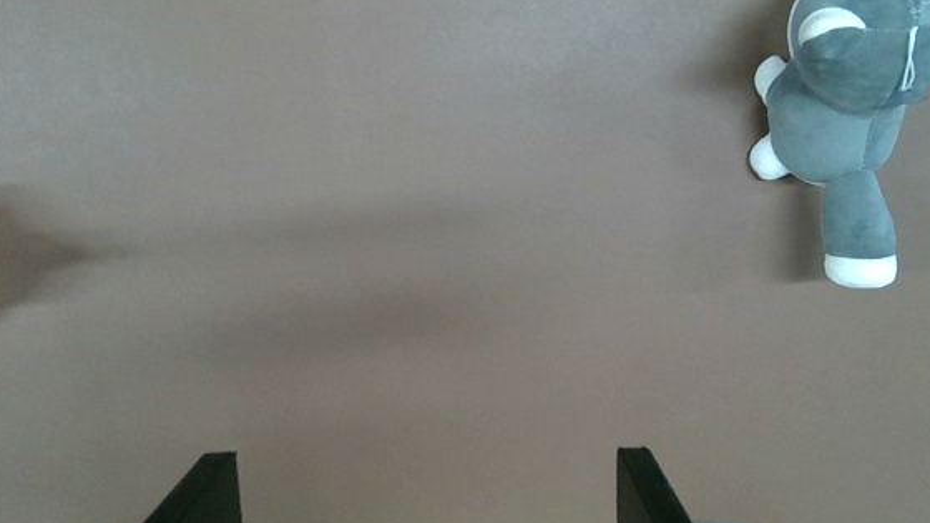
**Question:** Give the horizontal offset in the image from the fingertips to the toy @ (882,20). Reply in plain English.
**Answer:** The TCP must translate sideways to align with the toy @ (882,20), by 29.3 centimetres right.

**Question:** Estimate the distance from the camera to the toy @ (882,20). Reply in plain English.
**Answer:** The toy @ (882,20) lies at roughly 43.2 centimetres from the camera.

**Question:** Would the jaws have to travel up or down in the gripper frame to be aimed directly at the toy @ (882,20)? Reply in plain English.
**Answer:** For pointing at the toy @ (882,20), the required vertical shift in gripper coordinates is up.

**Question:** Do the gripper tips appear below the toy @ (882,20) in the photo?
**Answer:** Yes.

